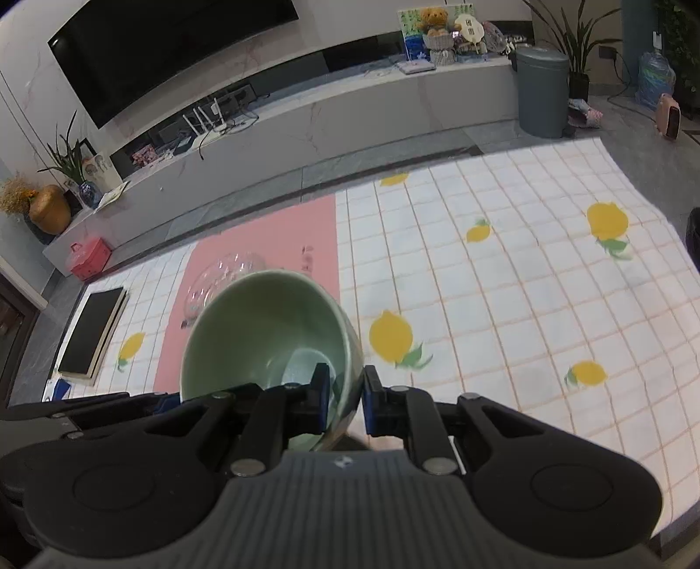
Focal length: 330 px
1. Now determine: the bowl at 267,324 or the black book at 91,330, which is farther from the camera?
The black book
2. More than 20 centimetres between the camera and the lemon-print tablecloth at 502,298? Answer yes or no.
Yes
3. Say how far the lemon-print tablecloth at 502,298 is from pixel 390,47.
About 158.0 centimetres
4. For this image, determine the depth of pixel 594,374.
About 25.7 centimetres
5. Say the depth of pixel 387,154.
About 137.0 centimetres
